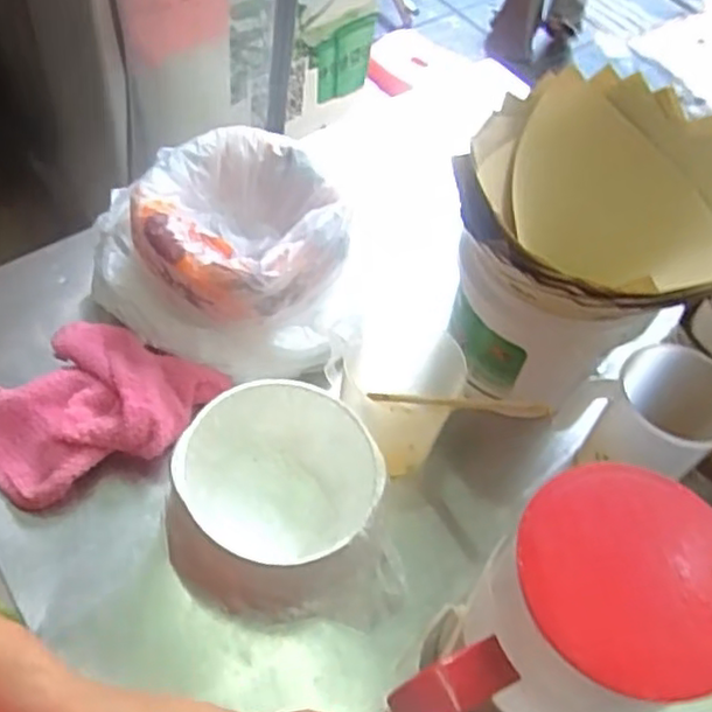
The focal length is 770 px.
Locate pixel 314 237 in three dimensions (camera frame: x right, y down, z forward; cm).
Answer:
(-3.6, -10.0, 65.2)

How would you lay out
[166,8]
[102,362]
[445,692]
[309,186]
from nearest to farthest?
[445,692]
[102,362]
[309,186]
[166,8]

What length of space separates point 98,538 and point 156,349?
0.576 feet

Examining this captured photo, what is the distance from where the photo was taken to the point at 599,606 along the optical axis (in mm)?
375

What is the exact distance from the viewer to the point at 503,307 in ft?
1.922

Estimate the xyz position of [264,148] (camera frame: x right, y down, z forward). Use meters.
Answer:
(-0.089, -0.199, 0.736)

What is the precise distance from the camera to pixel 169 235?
649mm

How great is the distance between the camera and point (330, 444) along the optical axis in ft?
2.092

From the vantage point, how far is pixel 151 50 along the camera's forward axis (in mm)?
1197

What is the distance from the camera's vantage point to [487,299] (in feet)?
1.914

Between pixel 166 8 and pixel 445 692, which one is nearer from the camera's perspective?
pixel 445 692

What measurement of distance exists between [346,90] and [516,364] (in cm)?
109.6

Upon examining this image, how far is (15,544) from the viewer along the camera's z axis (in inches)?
24.09

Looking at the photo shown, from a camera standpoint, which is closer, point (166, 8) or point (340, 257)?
point (340, 257)

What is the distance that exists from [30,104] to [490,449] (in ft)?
4.254

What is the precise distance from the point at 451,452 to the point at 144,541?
29.3cm

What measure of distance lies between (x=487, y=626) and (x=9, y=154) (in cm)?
160.0

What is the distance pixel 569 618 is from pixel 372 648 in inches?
10.70

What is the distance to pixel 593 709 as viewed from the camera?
0.423 metres

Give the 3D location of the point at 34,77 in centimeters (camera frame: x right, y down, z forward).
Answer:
(-63.4, -54.9, 147.9)

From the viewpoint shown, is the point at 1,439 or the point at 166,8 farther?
the point at 166,8

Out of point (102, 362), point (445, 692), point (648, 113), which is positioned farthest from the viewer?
point (102, 362)

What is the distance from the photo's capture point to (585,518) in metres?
0.401
